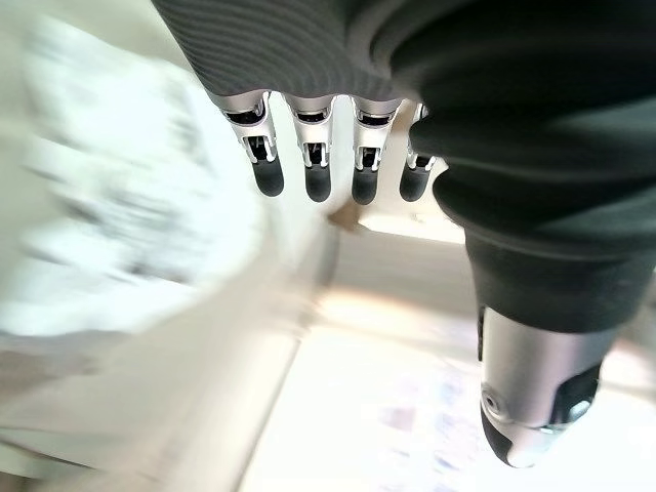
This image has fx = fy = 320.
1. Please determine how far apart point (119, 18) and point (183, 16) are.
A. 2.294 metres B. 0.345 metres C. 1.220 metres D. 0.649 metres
B
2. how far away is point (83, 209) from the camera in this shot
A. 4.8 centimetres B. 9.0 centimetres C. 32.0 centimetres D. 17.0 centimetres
C
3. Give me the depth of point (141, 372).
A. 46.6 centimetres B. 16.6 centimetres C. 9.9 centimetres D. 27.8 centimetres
A
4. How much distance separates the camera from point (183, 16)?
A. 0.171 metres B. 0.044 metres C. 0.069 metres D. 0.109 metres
C
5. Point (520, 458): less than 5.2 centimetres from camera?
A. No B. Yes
A
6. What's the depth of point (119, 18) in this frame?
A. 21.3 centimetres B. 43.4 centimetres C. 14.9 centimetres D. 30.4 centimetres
D
